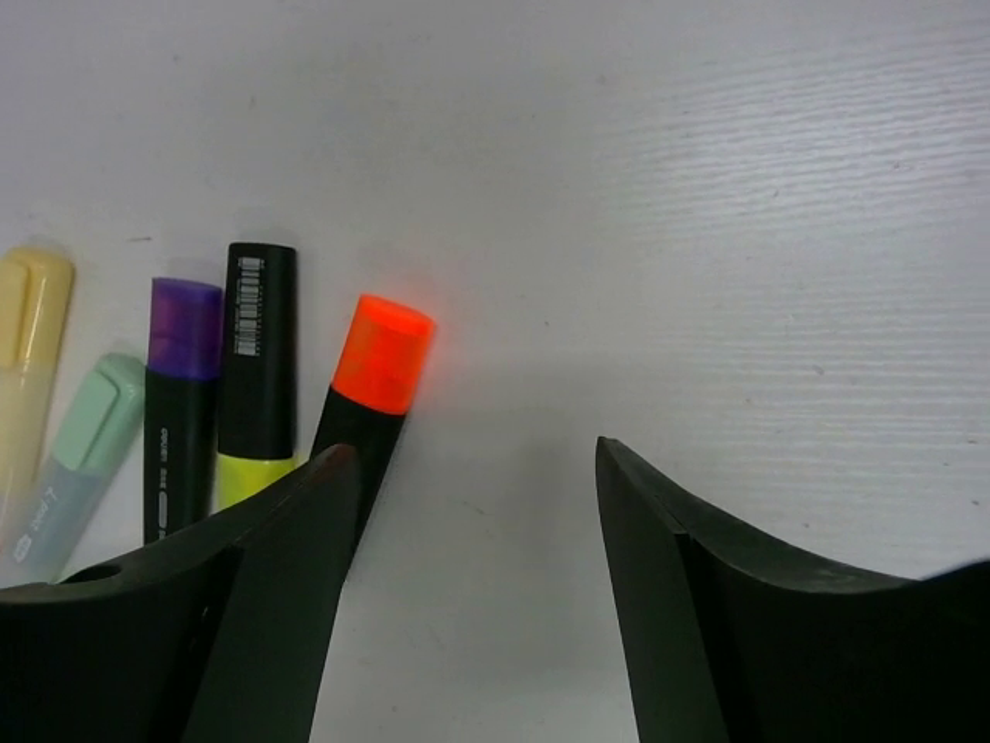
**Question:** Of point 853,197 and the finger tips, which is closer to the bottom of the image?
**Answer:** The finger tips are closer to the bottom edge than point 853,197.

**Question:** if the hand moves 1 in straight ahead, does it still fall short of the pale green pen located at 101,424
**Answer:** Yep.

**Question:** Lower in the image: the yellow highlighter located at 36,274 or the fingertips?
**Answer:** The fingertips are lower in the image.

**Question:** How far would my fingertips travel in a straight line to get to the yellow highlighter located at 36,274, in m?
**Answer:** Roughly 0.185 m.

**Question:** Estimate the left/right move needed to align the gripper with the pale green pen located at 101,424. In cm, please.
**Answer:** I'd say 13.9 cm left.

